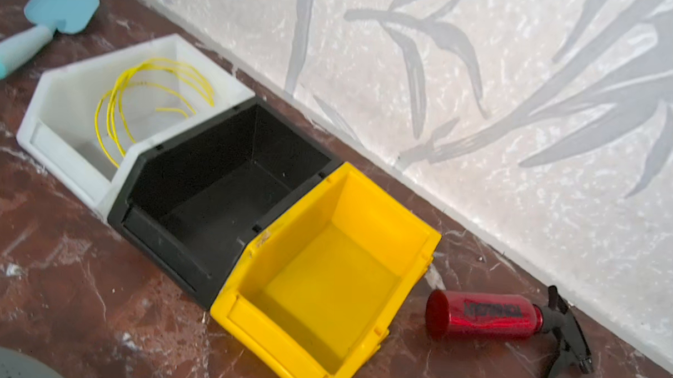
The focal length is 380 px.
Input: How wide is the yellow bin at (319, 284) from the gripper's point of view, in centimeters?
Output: I'd say 12.4 centimeters.
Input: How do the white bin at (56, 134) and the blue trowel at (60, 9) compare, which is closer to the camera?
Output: Closer: the white bin
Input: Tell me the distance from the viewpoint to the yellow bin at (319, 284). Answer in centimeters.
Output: Its depth is about 38.1 centimeters.
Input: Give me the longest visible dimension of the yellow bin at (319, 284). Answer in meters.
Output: around 0.182 meters
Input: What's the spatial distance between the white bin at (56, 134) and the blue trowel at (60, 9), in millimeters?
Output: Just about 252 millimeters.
